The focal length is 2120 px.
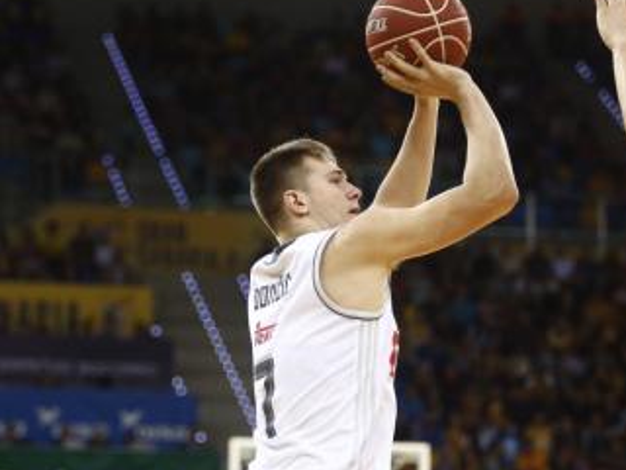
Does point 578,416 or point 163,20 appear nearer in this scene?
point 578,416

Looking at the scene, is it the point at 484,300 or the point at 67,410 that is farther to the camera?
the point at 484,300

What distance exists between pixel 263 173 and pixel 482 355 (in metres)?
20.6

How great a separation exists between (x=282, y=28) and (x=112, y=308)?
27.6 ft

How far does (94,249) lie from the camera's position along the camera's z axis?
26935 millimetres

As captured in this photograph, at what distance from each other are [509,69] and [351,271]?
89.0 feet

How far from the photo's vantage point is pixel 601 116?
110 ft

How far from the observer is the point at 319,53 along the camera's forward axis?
32.4m

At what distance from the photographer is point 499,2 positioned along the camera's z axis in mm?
35020

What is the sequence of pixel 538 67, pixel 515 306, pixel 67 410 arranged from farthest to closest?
pixel 538 67 > pixel 515 306 > pixel 67 410

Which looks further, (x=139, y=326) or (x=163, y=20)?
(x=163, y=20)

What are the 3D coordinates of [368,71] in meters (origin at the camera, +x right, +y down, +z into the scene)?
(0.86, -2.52, 32.75)

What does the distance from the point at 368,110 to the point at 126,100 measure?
11.9ft

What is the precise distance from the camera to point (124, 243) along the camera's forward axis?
27764mm

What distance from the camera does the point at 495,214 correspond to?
6.14 meters

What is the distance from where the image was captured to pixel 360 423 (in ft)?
20.8

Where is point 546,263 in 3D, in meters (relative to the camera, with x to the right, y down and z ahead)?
(3.14, 0.38, 28.52)

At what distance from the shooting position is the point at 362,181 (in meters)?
27.4

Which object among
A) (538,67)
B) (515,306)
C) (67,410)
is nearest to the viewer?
(67,410)

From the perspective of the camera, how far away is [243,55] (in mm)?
32128

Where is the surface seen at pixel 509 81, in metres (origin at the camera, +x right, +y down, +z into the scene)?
(3.06, -2.39, 33.00)

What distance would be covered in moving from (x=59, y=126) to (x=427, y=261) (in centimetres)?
555

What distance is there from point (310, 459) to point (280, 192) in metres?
0.89
